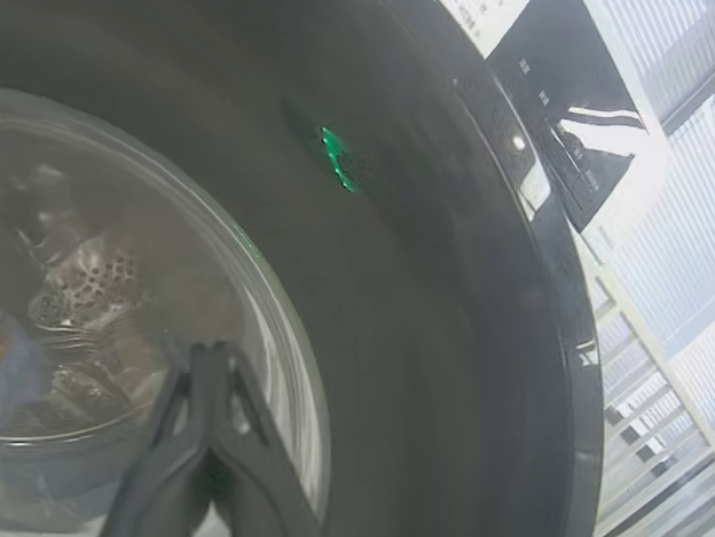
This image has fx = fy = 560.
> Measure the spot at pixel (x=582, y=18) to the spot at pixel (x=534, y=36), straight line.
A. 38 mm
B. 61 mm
A
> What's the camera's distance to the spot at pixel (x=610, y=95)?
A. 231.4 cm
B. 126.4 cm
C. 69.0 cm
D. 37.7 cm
D
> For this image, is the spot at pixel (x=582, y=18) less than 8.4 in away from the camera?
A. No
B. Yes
A
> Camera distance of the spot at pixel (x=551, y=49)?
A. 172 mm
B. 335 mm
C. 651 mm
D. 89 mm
B
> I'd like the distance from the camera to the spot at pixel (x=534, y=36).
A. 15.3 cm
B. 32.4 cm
B
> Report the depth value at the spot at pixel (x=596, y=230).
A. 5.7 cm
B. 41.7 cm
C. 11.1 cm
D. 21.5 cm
B
